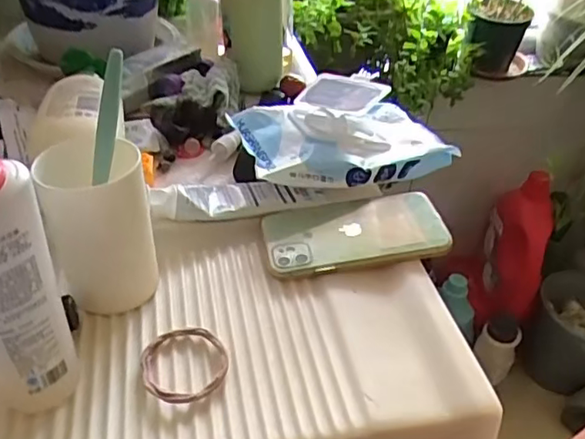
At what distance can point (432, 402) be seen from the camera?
370 millimetres

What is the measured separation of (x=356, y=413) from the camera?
364mm

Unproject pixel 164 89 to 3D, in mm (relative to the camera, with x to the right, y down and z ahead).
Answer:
(-147, -148, 657)

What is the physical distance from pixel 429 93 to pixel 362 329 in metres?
0.910

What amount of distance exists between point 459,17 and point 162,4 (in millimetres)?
702

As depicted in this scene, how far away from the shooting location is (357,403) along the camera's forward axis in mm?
370

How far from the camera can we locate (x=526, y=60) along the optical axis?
1.368 m

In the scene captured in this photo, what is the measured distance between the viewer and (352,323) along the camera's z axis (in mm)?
426

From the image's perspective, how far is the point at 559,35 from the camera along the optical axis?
1247 mm

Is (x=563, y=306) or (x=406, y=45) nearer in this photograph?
(x=406, y=45)

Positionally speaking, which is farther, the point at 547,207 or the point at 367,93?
the point at 547,207

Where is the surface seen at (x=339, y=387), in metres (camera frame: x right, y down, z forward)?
(0.031, 0.110, 0.378)

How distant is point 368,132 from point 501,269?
3.211ft

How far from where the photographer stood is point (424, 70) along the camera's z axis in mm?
1228

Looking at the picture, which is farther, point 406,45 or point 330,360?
point 406,45

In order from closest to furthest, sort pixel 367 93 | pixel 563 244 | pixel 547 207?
pixel 367 93, pixel 547 207, pixel 563 244

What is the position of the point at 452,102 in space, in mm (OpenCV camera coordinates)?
(367, -270, 1328)

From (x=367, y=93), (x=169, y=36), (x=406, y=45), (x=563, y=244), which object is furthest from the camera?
(x=563, y=244)

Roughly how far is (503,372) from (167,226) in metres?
1.232

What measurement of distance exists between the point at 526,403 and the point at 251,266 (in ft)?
4.243

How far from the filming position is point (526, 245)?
4.677 feet

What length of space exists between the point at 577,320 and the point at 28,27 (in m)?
1.519

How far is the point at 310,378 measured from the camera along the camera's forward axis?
15.11 inches
